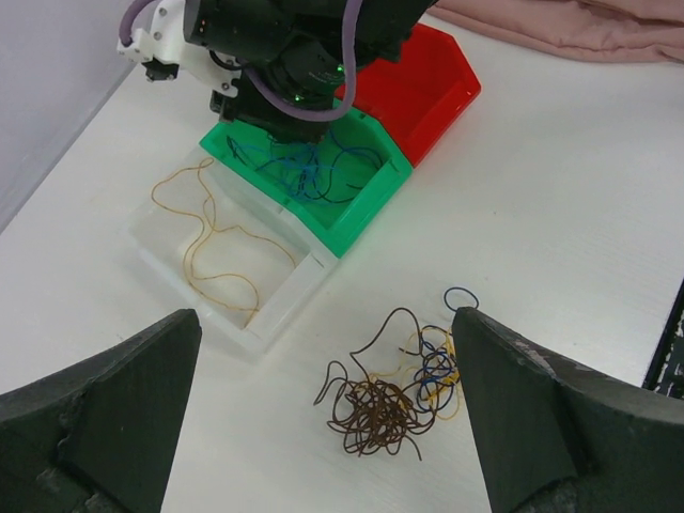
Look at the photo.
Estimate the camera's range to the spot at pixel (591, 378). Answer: 3.5 inches
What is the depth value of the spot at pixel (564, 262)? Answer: 17.3 inches
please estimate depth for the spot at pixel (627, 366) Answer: 15.7 inches
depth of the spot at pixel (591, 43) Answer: 20.0 inches
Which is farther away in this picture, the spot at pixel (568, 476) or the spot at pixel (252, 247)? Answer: the spot at pixel (252, 247)
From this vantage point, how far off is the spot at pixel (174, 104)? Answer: 23.7 inches
